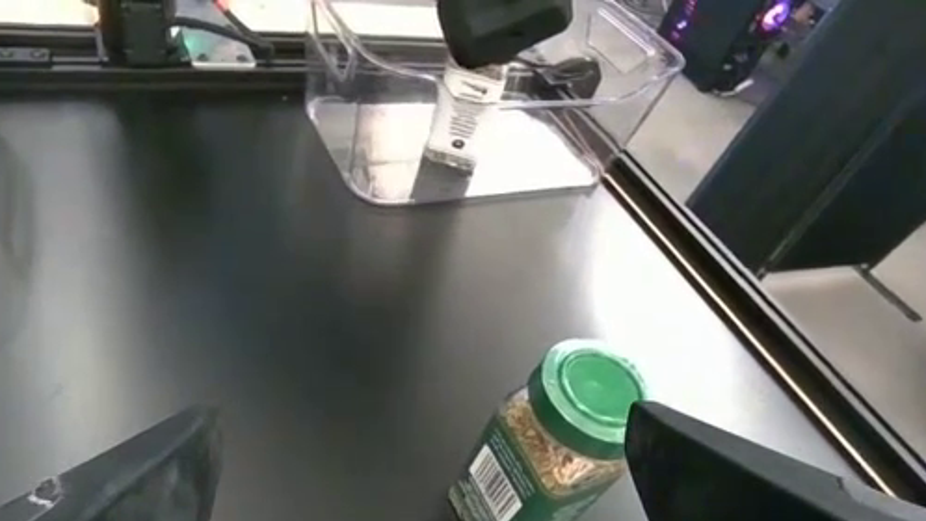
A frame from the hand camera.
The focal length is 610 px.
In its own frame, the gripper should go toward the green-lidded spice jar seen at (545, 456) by five centimetres to the right and six centimetres down.
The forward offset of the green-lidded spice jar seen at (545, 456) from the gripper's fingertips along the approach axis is nine centimetres.
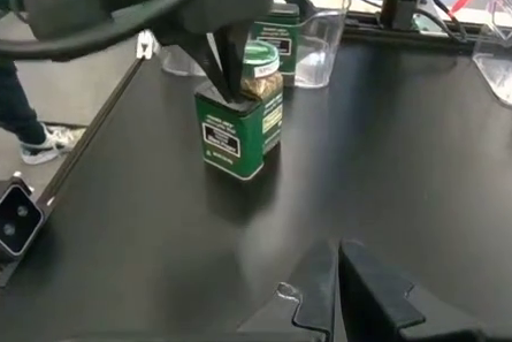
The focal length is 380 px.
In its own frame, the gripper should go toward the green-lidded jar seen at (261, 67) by five centimetres to the left and four centimetres up.
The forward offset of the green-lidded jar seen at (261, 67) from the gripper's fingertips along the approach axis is twenty-four centimetres.
